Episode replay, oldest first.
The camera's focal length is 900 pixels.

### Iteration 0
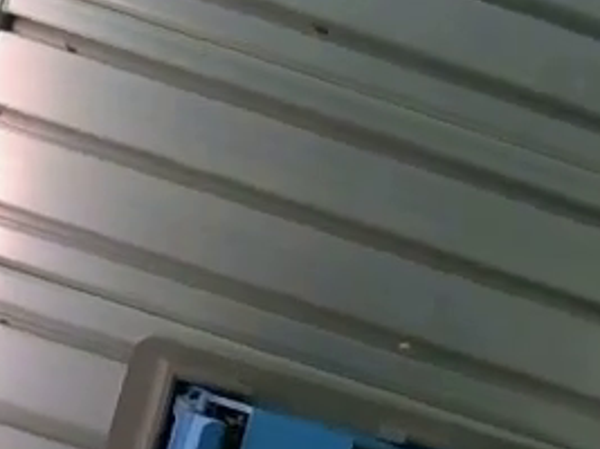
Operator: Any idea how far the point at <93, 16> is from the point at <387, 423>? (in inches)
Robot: 8.5
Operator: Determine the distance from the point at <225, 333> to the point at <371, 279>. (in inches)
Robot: 2.6

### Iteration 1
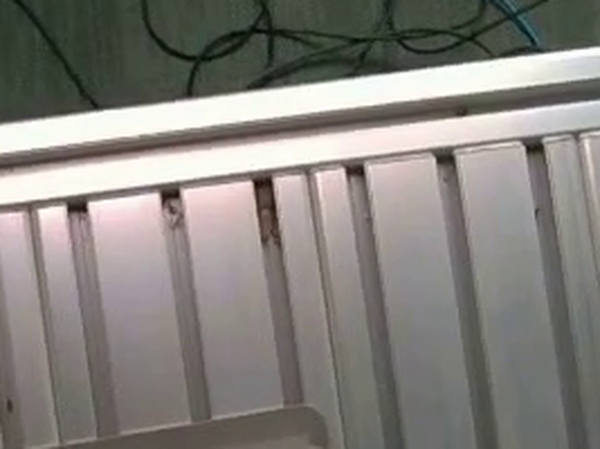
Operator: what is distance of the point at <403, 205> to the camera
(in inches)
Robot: 15.7
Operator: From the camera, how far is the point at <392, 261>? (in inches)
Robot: 15.5
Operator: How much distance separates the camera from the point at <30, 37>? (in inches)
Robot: 47.6
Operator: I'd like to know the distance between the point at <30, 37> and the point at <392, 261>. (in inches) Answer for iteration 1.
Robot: 37.4
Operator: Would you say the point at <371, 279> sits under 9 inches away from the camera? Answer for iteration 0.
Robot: No
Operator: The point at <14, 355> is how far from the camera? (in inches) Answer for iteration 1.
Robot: 14.2
